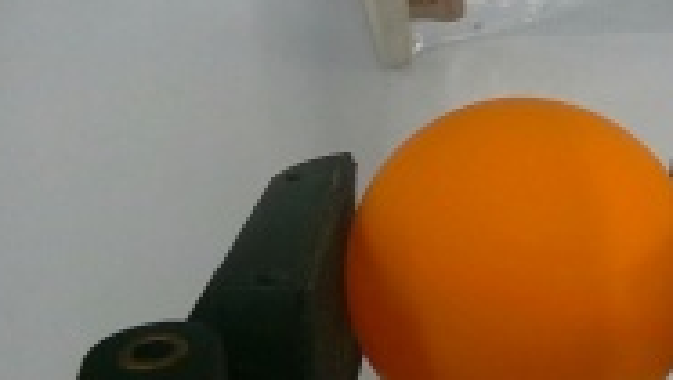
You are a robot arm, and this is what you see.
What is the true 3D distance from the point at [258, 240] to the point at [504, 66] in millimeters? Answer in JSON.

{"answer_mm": 197}

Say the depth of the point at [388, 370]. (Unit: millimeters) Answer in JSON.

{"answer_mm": 96}

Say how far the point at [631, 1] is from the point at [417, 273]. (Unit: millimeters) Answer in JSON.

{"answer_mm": 209}

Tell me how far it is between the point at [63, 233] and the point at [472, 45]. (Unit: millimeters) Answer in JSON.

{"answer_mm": 159}

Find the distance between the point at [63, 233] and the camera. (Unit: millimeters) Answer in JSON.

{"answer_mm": 294}

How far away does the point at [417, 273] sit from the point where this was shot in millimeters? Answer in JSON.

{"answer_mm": 90}

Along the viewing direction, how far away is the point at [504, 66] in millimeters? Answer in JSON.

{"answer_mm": 269}

